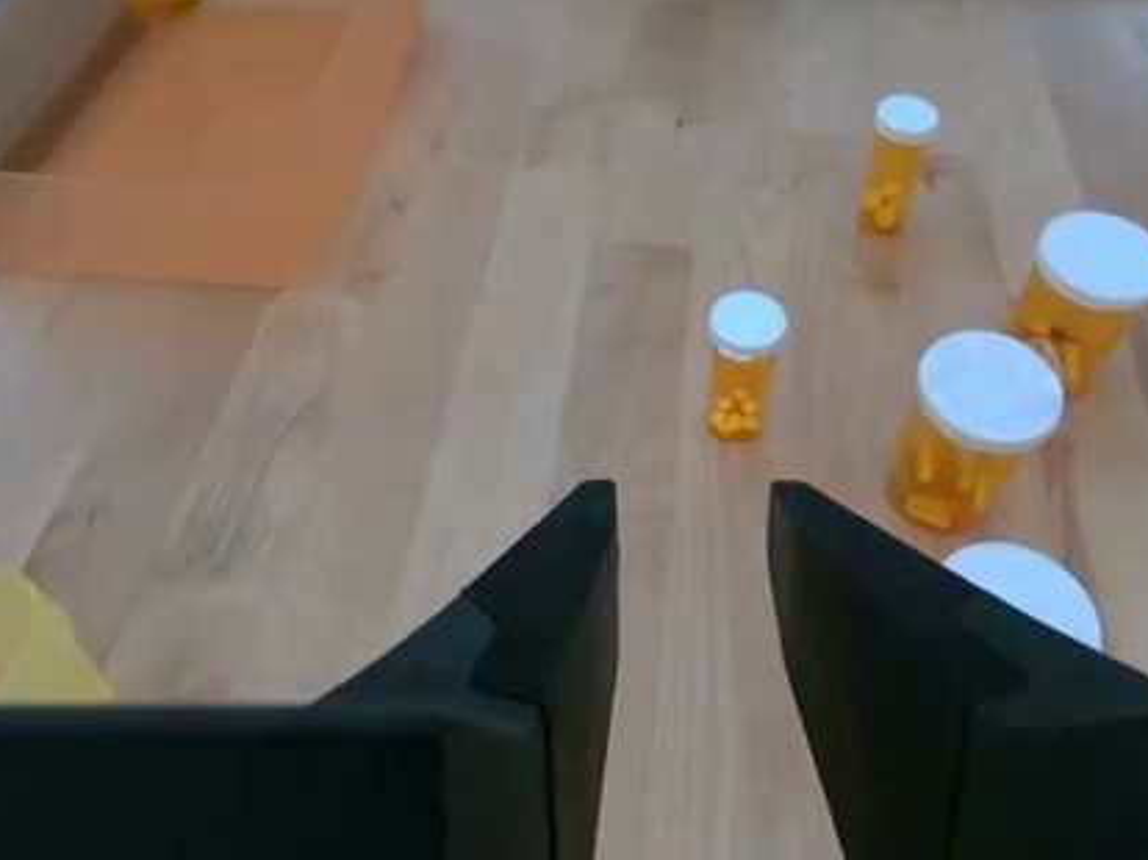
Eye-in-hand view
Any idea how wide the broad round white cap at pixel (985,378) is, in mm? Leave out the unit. 44
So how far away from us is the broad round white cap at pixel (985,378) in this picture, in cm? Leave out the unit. 28.6
